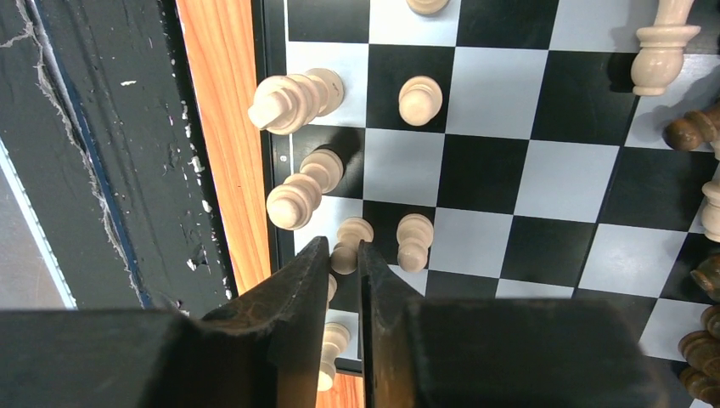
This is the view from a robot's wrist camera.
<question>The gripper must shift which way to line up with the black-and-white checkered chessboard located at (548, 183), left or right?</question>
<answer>right</answer>
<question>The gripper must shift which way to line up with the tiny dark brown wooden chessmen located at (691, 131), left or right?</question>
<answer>right</answer>
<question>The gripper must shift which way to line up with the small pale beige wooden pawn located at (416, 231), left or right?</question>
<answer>right</answer>
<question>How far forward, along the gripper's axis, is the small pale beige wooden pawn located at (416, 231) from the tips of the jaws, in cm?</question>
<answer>approx. 0.5 centimetres</answer>
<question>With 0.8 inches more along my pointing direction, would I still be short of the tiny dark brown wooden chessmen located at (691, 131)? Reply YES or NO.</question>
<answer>NO</answer>
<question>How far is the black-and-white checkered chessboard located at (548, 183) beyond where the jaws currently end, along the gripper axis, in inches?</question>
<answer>approx. 0.6 inches</answer>
